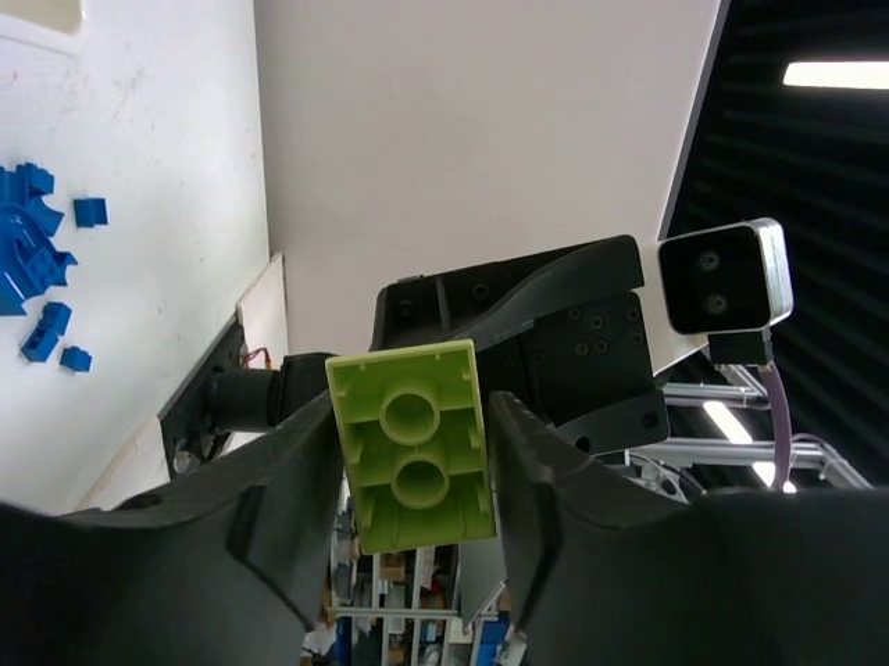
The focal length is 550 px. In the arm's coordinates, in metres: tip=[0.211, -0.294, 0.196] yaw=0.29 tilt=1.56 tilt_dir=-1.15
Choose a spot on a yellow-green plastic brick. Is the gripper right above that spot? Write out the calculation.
Yellow-green plastic brick: at (406, 403)
Where the gripper would land: left of the picture
Error right in the picture ≈ 0.013 m
Error up in the picture ≈ 0.012 m
Picture right, in the arm's axes = (cos(yaw), sin(yaw)) = (cos(0.29), sin(0.29)) = (0.958, 0.286)
Picture up, in the arm's axes = (-sin(yaw), cos(yaw)) = (-0.286, 0.958)
Move = error right × picture right + error up × picture up = 0.013 × (0.958, 0.286) + 0.012 × (-0.286, 0.958) = (0.009, 0.015) m
New position = tip + move = (0.211, -0.294) + (0.009, 0.015) = (0.220, -0.279) m
Distance to move = √(0.009² + 0.015²) = 0.017 m
Lined up (within 0.02 m)? 0.017 < 0.02, so yes
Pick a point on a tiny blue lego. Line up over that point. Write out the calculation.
Tiny blue lego: at (75, 360)
Where the gripper would land: left of the picture
Error right in the picture ≈ -0.109 m, ignoring height (the point only appears right of the landing spot because of the viewpoint)
Error up in the picture ≈ -0.114 m
Picture right, in the arm's axes = (cos(yaw), sin(yaw)) = (cos(0.29), sin(0.29)) = (0.958, 0.286)
Picture up, in the arm's axes = (-sin(yaw), cos(yaw)) = (-0.286, 0.958)
Move = error right × picture right + error up × picture up = -0.109 × (0.958, 0.286) + (-0.114) × (-0.286, 0.958) = (-0.072, -0.140) m
New position = tip + move = (0.211, -0.294) + (-0.072, -0.140) = (0.139, -0.434) m
Distance to move = √((-0.072)² + (-0.140)²) = 0.157 m
Lined up before moving (within 0.02 m)? 0.157 ≥ 0.02, so no
